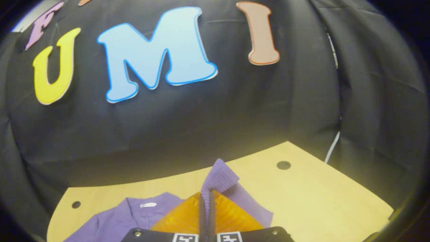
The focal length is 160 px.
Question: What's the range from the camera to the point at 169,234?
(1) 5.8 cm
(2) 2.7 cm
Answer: 1

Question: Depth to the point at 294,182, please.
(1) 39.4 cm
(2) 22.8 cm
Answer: 1

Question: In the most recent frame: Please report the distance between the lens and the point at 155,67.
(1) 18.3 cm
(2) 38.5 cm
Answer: 2

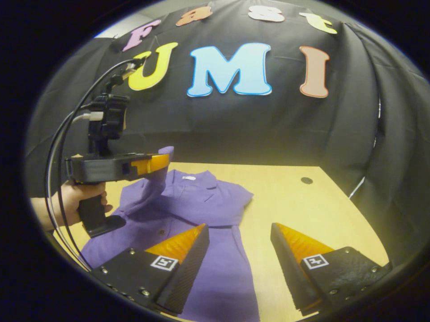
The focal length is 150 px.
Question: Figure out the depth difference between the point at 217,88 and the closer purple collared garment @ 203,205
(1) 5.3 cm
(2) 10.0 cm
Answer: 2

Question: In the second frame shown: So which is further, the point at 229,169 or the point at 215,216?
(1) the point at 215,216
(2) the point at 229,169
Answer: 2

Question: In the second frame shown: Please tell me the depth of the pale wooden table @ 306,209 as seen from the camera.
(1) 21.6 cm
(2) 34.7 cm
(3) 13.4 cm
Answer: 2

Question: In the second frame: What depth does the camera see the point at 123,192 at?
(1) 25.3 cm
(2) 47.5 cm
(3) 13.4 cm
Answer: 2

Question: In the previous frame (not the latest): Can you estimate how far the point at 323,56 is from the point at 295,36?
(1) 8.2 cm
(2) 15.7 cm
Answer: 2

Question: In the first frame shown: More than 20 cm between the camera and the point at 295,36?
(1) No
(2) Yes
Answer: 2

